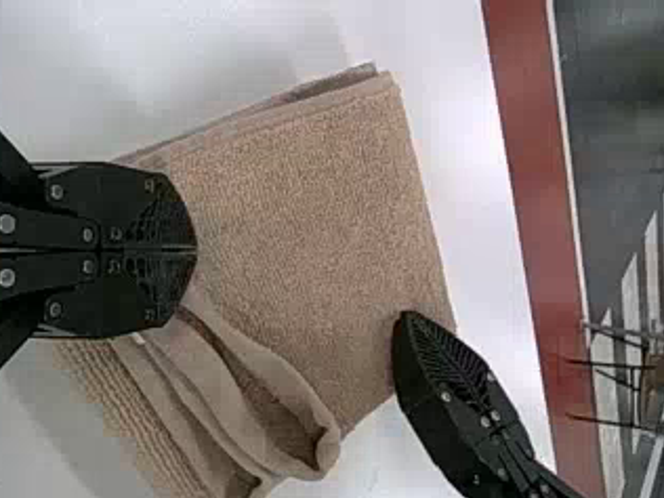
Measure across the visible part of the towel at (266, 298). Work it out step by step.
Physical span ≈ 19.1 cm
Edges: (74, 376), (431, 233)
Apparent span = sqrt((431 - 74)^2 + (376 - 233)^2) = 385 px
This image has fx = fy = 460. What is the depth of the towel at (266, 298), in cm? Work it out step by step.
Distance from the camera = focal length * physical span / apparent span = 460 * 19.1 / 385 = 22.8 cm
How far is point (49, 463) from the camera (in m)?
0.187
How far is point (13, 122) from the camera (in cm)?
17.1
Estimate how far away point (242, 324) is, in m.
0.206
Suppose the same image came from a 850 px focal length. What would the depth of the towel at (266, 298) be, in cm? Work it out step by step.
Distance from the camera = focal length * physical span / apparent span = 850 * 19.1 / 385 = 42.2 cm
